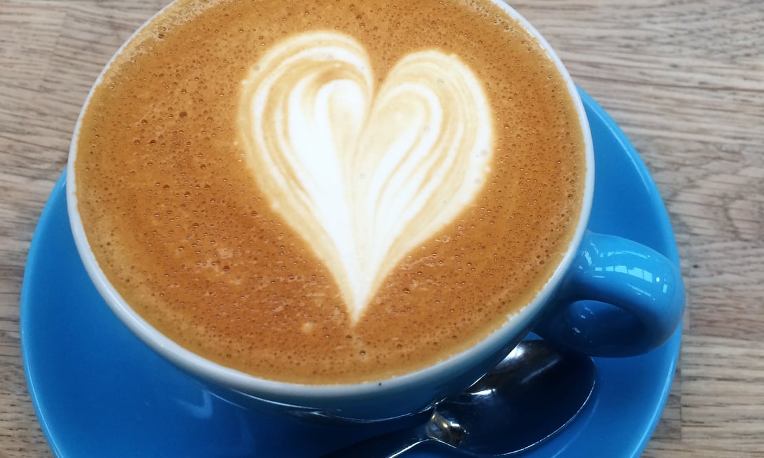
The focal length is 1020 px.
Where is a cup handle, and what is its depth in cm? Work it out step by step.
Location: (616, 300)
Endpoints: (535, 330), (680, 274)
Size in pixels = sqrt((680 - 535)^2 + (330 - 274)^2) = 155 px
Real size ≈ 3.1 cm
Depth = focal length * real size / size in pixels = 1020 * 3.1 / 155 = 20.4 cm
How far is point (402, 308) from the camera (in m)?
0.200
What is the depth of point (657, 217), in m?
0.249
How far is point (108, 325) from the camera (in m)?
0.239
